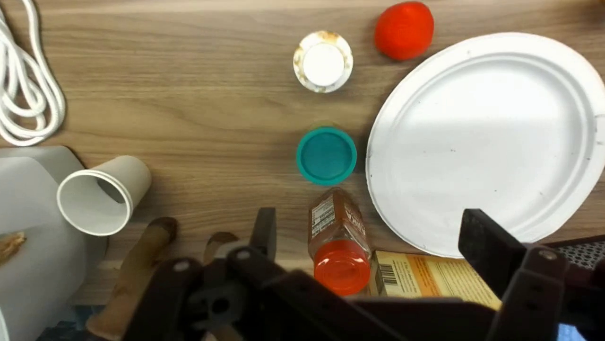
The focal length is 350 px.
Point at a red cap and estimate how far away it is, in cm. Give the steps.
Pixel: (341, 259)
Opposite edges: (314, 267), (369, 267)
Apparent size = 369 − 314 = 55 px
Actual size ≈ 4.2 cm
Depth = focal length × actual size / apparent size = 350 × 4.2 / 55 = 26.7 cm
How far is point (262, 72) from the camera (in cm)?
31.6
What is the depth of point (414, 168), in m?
0.35
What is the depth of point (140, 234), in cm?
38.3
